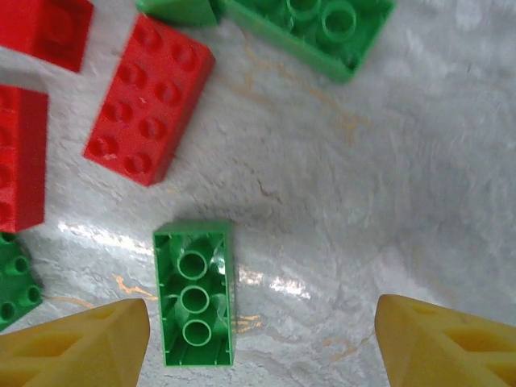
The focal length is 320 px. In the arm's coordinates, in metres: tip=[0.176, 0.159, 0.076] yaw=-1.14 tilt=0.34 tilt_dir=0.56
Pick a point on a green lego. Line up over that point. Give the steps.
Green lego: pixel (192, 249)
Spot straight below the gripper: (267, 252)
Error right in the image ≈ -0.032 m
Error up in the image ≈ 0.007 m
Image right, in the arm's axes = (cos(yaw), sin(yaw)) = (cos(-1.14), sin(-1.14)) = (0.418, -0.909)
Image up, in the arm's axes = (-sin(yaw), cos(yaw)) = (0.909, 0.418)
Move = error right × image right + error up × image up = -0.032 × (0.418, -0.909) + 0.007 × (0.909, 0.418) = (-0.007, 0.032) m
Target = tip + move = (0.176, 0.159) + (-0.007, 0.032) = (0.169, 0.191) m
Length of the move = √((-0.007)² + 0.032²) = 0.033 m
Lined up before moving (within 0.02 m)? 0.033 ≥ 0.02, so no
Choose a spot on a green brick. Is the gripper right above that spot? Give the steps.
Green brick: pixel (174, 12)
Spot straight below the gripper: (267, 252)
Error right in the image ≈ -0.035 m
Error up in the image ≈ 0.105 m
Image right, in the arm's axes = (cos(yaw), sin(yaw)) = (cos(-1.14), sin(-1.14)) = (0.418, -0.909)
Image up, in the arm's axes = (-sin(yaw), cos(yaw)) = (0.909, 0.418)
Move = error right × image right + error up × image up = -0.035 × (0.418, -0.909) + 0.105 × (0.909, 0.418) = (0.081, 0.076) m
Target = tip + move = (0.176, 0.159) + (0.081, 0.076) = (0.257, 0.235) m
Length of the move = √(0.081² + 0.076²) = 0.111 m
Lined up (within 0.02 m)? 0.111 ≥ 0.02, so no
